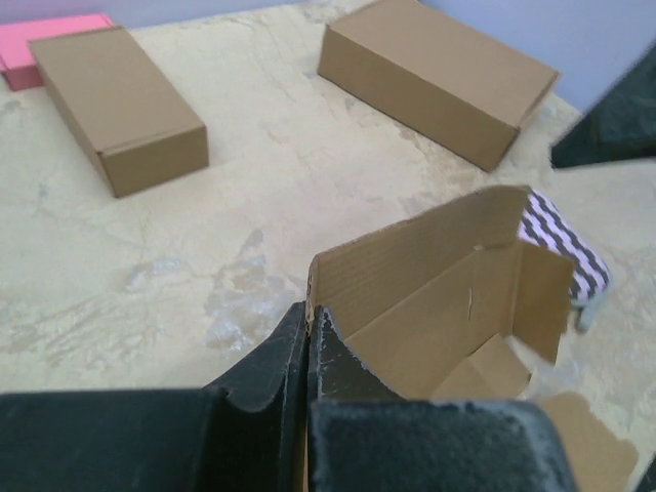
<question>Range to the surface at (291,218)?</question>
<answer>I'd say 376 millimeters.</answer>
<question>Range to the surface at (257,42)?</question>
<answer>I'd say 544 millimeters.</answer>
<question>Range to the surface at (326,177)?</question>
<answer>I'd say 416 millimeters.</answer>
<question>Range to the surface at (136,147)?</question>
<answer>I'd say 326 millimeters.</answer>
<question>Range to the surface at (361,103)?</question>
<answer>I'd say 504 millimeters.</answer>
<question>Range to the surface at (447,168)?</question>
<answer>I'd say 458 millimeters.</answer>
